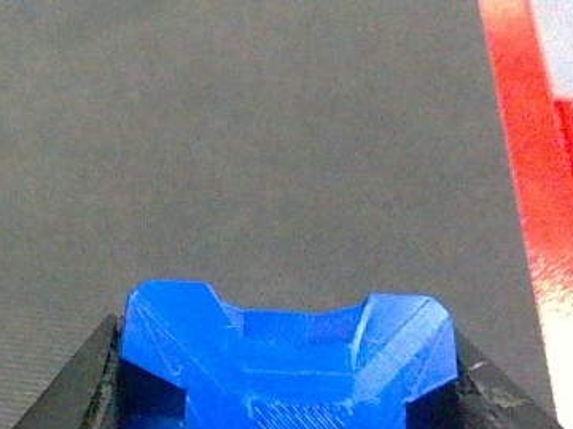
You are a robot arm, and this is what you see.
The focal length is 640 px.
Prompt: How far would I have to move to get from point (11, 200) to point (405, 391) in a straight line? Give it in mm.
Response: 259mm

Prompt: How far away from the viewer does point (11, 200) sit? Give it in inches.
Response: 11.7in

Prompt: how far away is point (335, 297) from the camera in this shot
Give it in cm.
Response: 28.0cm

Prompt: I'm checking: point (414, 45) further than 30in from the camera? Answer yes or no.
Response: No

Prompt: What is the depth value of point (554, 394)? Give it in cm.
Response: 26.2cm

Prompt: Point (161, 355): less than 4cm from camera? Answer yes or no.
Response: No

